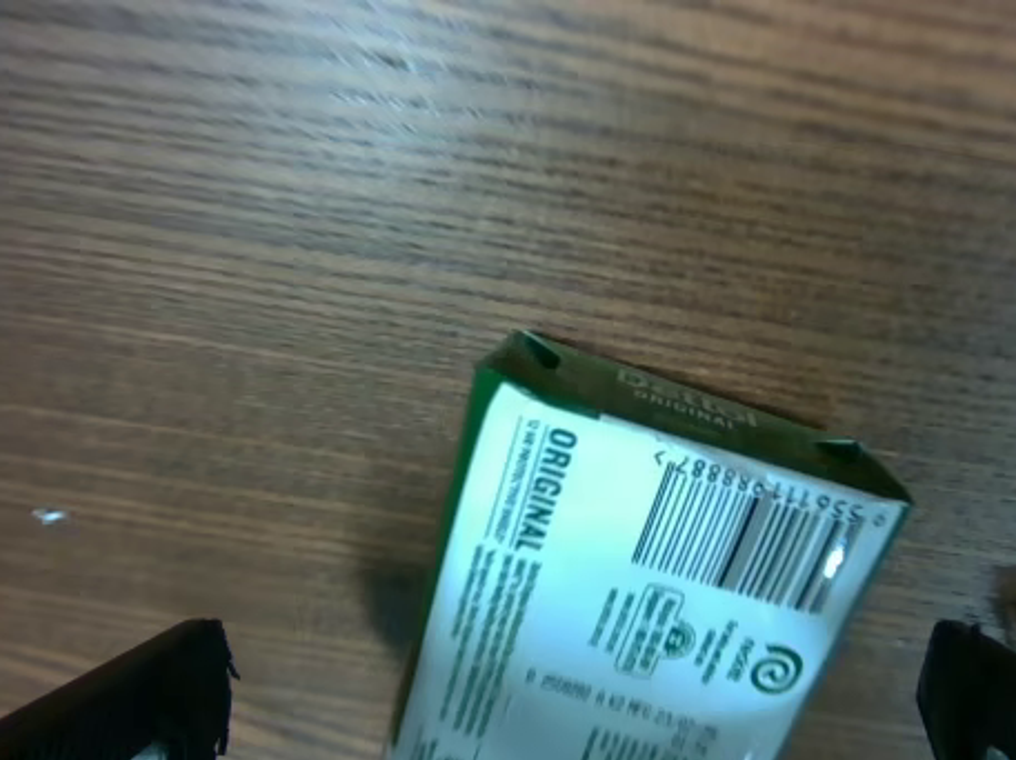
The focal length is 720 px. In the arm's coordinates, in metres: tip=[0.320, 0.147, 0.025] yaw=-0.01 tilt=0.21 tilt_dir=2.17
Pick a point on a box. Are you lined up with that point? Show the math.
Box: pixel (645, 581)
Going straight down, the gripper lands at: (572, 652)
Error right in the image ≈ 0.010 m
Error up in the image ≈ 0.012 m
Image right, in the arm's axes = (cos(yaw), sin(yaw)) = (cos(-0.01), sin(-0.01)) = (1.000, -0.010)
Image up, in the arm's axes = (-sin(yaw), cos(yaw)) = (0.010, 1.000)
Move = error right * image right + error up * image up = 0.010 * (1.000, -0.010) + 0.012 * (0.010, 1.000) = (0.010, 0.012) m
New position = tip + move = (0.320, 0.147) + (0.010, 0.012) = (0.330, 0.159) m
Length of the move = sqrt(0.010^2 + 0.012^2) = 0.016 m
Lined up (within 0.02 m)? 0.016 < 0.02, so yes
